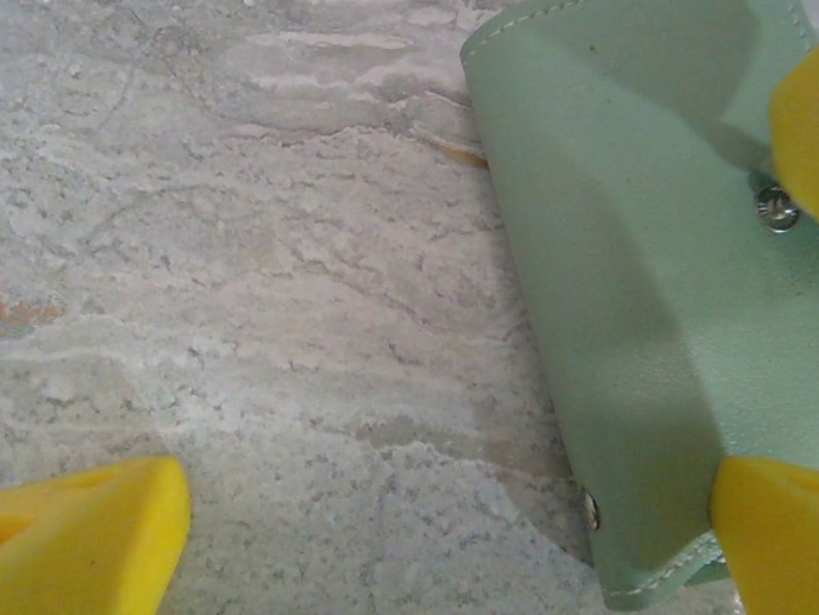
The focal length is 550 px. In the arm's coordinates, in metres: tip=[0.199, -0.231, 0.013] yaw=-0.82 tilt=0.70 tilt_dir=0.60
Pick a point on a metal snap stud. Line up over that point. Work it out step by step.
Metal snap stud: at (776, 207)
Spot straight below the gripper: (443, 482)
Error right in the picture ≈ 0.058 m
Error up in the picture ≈ 0.047 m
Picture right, in the arm's axes = (cos(yaw), sin(yaw)) = (cos(-0.82), sin(-0.82)) = (0.682, -0.731)
Picture up, in the arm's axes = (-sin(yaw), cos(yaw)) = (0.731, 0.682)
Move = error right * picture right + error up * picture up = 0.058 * (0.682, -0.731) + 0.047 * (0.731, 0.682) = (0.074, -0.010) m
Target = tip + move = (0.199, -0.231) + (0.074, -0.010) = (0.273, -0.241) m
Distance to move = sqrt(0.074^2 + (-0.010)^2) = 0.075 m
Lined up to begin with (within 0.02 m)? 0.075 >= 0.02, so no
